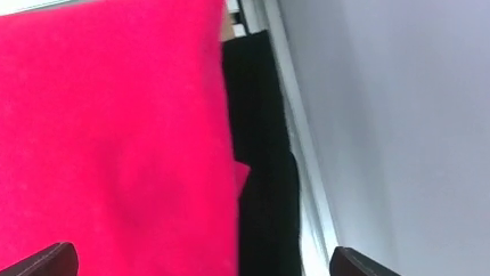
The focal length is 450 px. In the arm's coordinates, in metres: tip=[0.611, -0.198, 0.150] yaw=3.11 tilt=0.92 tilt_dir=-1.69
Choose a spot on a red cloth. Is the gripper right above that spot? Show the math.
Red cloth: at (5, 137)
Going straight down, the gripper lands at: (195, 250)
Error right in the image ~ -0.071 m
Error up in the image ~ 0.042 m
Image right, in the arm's axes = (cos(yaw), sin(yaw)) = (cos(3.11), sin(3.11)) = (-1.000, 0.032)
Image up, in the arm's axes = (-sin(yaw), cos(yaw)) = (-0.032, -1.000)
Move = error right * image right + error up * image up = -0.071 * (-1.000, 0.032) + 0.042 * (-0.032, -1.000) = (0.070, -0.044) m
Goal = tip + move = (0.611, -0.198) + (0.070, -0.044) = (0.681, -0.242) m
Distance to move = sqrt(0.070**2 + (-0.044)**2) = 0.083 m
Lined up (within 0.02 m)? 0.083 >= 0.02, so no
